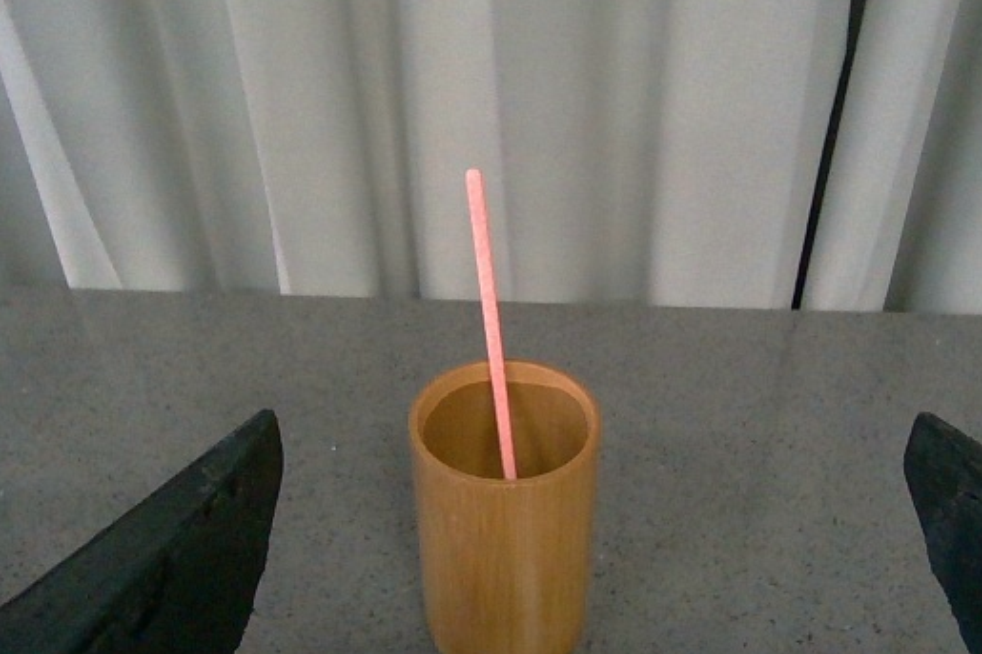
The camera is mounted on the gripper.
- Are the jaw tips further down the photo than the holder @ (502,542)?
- no
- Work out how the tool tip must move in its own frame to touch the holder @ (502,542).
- left by 1.5 centimetres, down by 18.0 centimetres, forward by 13.2 centimetres
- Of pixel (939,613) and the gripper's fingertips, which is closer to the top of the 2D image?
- the gripper's fingertips
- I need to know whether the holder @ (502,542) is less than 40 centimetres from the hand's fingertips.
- yes
